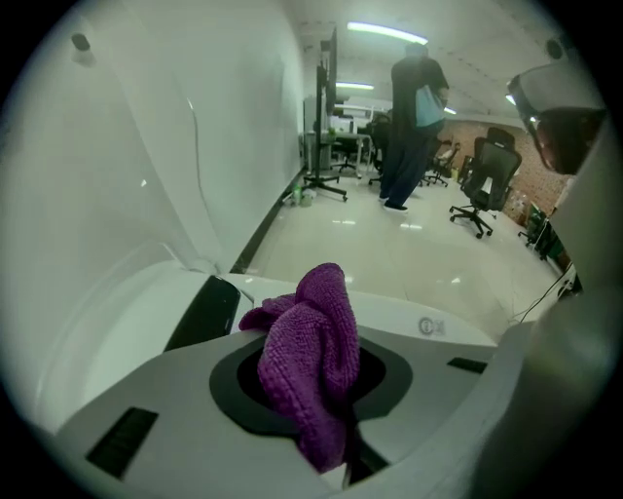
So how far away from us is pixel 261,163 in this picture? roughly 0.88m
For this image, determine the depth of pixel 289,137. roughly 1.47m
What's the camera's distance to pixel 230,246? roughly 0.63m
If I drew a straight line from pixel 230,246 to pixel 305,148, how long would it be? roughly 2.21m
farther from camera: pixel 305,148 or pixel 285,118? pixel 305,148
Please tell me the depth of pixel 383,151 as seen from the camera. roughly 1.55m
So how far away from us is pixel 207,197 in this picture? roughly 0.46m
